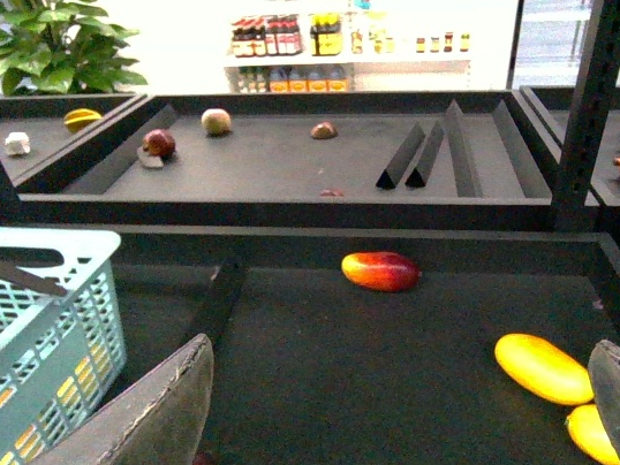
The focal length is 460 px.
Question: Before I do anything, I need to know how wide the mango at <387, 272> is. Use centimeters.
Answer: 6.6 cm, roughly.

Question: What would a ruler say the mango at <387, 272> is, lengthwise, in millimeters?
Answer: Looks like 131 mm.

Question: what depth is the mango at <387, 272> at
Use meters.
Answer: About 0.749 m from the camera.

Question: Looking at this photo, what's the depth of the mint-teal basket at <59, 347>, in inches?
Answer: Approximately 18.6 in.

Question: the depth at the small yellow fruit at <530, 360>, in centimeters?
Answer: Roughly 56.8 cm from the viewpoint.

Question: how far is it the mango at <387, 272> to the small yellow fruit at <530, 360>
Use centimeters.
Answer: Approximately 26.7 cm.

